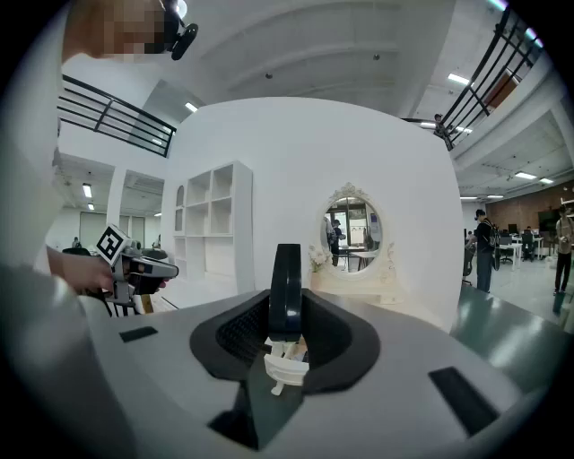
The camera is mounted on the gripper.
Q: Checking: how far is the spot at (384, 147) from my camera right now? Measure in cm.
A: Estimated at 86.4 centimetres.
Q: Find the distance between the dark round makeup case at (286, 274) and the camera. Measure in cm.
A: Looks like 9.7 centimetres.
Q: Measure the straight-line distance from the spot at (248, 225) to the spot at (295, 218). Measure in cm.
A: I'd say 42.0 centimetres.
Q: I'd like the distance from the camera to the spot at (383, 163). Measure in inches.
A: Its depth is about 34.1 inches.
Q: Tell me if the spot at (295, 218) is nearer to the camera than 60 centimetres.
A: no
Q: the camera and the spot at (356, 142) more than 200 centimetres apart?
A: no
